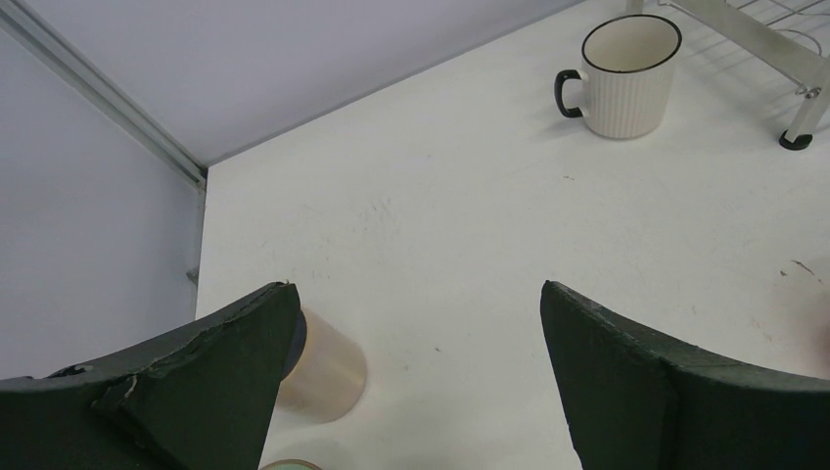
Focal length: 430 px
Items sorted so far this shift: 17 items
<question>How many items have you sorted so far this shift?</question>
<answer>17 items</answer>
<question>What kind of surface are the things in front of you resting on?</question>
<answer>A white, slightly marked flat surface</answer>
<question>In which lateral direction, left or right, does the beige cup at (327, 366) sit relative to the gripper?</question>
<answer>Left.</answer>
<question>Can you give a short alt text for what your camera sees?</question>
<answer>Two dark gripper fingers reach over a white surface with a ribbed mug standing near a metal rack.</answer>
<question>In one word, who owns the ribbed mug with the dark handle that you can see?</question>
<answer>Unknown</answer>
